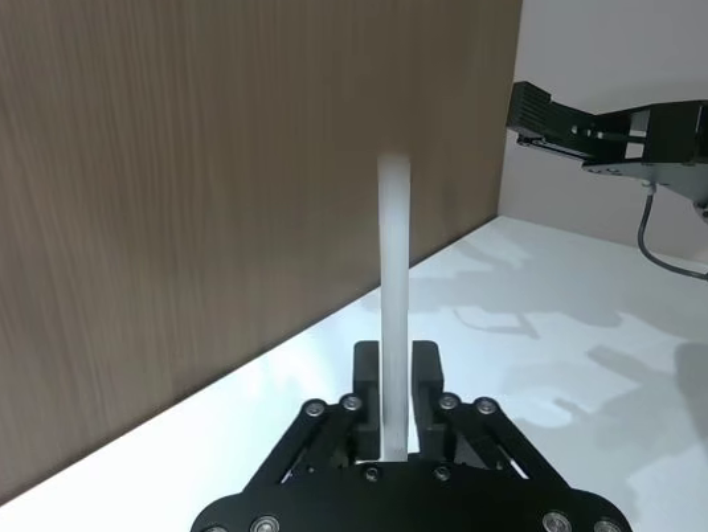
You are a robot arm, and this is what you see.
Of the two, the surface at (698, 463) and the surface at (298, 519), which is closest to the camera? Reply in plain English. Between the surface at (298, 519) and the surface at (698, 463), the nearer to the camera turns out to be the surface at (298, 519).
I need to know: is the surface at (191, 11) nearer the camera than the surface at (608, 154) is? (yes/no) no
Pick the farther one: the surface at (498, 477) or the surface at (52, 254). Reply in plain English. Between the surface at (498, 477) and the surface at (52, 254), the object deeper in the scene is the surface at (52, 254).
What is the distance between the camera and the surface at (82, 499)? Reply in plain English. The z-distance from the camera to the surface at (82, 499) is 34.6 centimeters.
